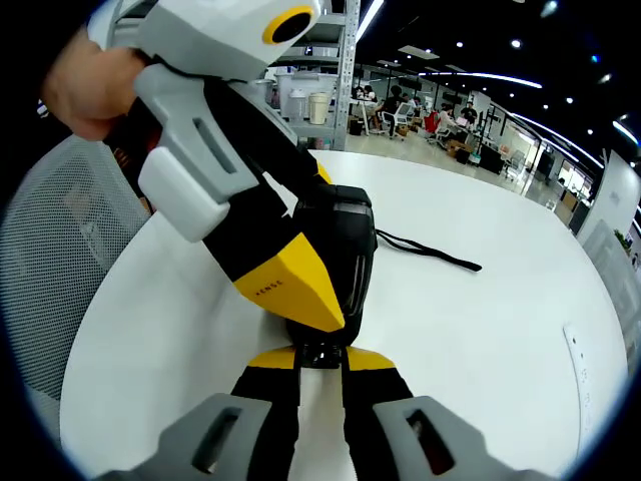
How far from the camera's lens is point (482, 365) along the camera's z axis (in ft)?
0.377

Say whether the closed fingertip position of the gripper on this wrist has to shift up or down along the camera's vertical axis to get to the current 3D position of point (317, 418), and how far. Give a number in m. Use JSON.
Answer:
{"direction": "down", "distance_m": 0.042}

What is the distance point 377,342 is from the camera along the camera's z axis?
137 millimetres

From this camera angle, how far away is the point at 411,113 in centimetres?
425.0

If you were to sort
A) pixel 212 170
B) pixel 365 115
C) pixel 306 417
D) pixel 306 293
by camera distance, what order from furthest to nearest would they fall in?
pixel 365 115 > pixel 306 417 > pixel 306 293 > pixel 212 170

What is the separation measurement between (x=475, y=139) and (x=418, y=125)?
1537 mm

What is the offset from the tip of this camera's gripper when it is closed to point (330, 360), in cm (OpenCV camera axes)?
(0.0, 0.6, -1.3)

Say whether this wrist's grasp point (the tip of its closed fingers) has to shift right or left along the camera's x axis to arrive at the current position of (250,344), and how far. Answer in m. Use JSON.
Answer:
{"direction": "left", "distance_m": 0.054}

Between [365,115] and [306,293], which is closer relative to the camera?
[306,293]

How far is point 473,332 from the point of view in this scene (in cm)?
13.9

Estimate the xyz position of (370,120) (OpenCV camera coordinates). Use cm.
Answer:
(101.0, -264.6, 385.8)

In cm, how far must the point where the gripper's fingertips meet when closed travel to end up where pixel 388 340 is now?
4.6

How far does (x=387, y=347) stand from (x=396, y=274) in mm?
73

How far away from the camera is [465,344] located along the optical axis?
13.2 centimetres

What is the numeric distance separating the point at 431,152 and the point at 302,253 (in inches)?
177.59

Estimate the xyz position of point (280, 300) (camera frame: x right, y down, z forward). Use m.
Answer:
(-0.015, 0.020, 0.075)

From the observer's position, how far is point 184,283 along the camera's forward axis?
16.1 cm

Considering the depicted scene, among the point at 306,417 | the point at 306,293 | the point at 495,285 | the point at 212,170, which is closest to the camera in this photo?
the point at 212,170

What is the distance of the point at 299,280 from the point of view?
7.1cm

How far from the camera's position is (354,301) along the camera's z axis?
10.2 centimetres

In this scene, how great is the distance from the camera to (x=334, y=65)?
1774mm

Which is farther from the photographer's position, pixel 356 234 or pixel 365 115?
pixel 365 115

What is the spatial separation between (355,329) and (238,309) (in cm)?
9.1

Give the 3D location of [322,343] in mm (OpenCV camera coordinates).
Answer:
(0, 57, 115)

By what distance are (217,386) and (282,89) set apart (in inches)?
44.21

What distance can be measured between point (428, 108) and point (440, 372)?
20.022 ft

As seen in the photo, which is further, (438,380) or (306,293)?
(438,380)
